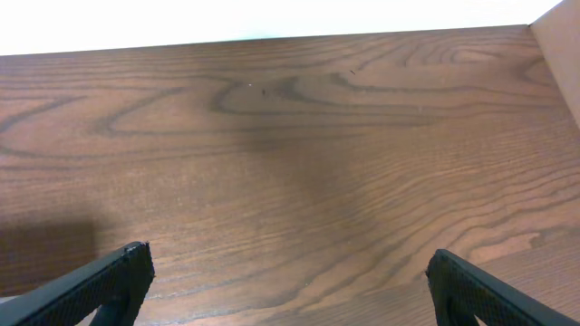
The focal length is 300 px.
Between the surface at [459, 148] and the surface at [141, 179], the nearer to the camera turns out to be the surface at [141, 179].
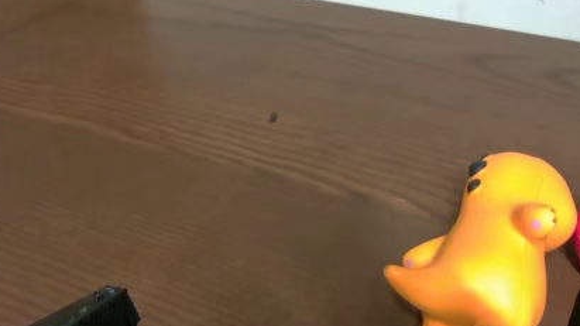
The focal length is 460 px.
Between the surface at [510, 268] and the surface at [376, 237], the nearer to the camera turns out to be the surface at [510, 268].
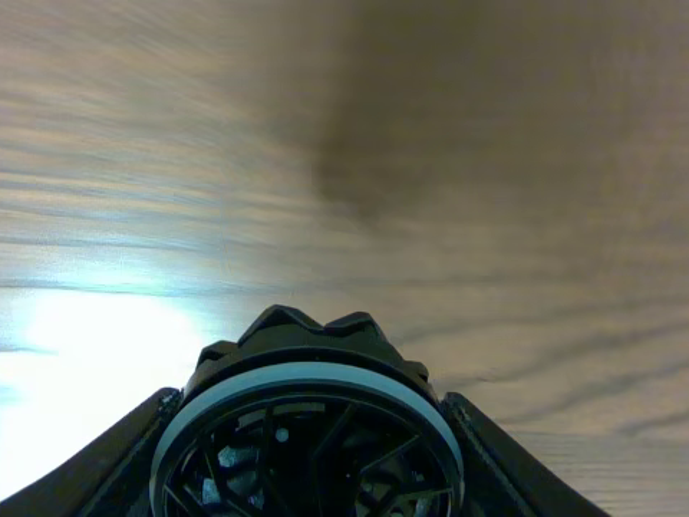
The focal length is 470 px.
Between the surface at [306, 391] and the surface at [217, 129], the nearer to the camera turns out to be the surface at [306, 391].
